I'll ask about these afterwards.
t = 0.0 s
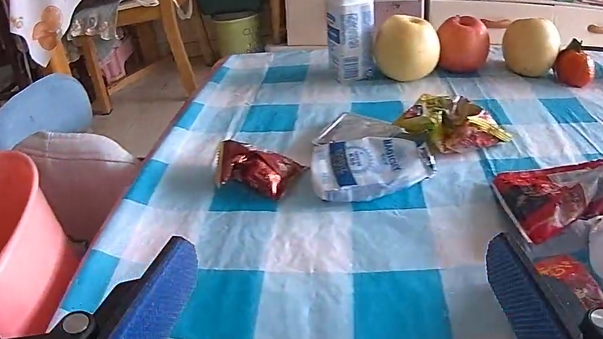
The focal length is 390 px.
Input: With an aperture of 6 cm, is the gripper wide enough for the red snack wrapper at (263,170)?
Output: Yes.
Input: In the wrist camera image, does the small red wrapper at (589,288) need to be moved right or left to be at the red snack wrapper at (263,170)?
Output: Left.
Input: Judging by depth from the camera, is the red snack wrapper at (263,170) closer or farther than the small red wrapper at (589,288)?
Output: Farther.
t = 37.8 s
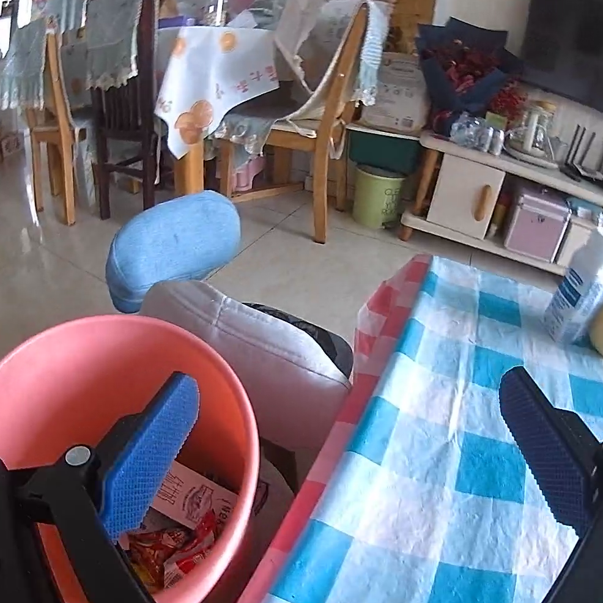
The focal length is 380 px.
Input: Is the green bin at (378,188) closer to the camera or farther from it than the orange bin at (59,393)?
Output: Farther.
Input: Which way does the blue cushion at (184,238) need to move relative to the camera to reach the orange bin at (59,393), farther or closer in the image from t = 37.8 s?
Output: Closer.
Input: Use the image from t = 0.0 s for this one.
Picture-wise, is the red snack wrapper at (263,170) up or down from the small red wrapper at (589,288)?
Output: Up.
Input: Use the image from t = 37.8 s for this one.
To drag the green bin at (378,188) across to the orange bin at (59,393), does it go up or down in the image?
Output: Down.
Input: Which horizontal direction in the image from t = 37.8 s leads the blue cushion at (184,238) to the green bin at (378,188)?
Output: Right.
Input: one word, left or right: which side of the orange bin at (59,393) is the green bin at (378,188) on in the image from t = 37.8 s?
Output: Right.
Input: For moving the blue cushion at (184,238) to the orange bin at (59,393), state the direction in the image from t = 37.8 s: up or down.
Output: Down.
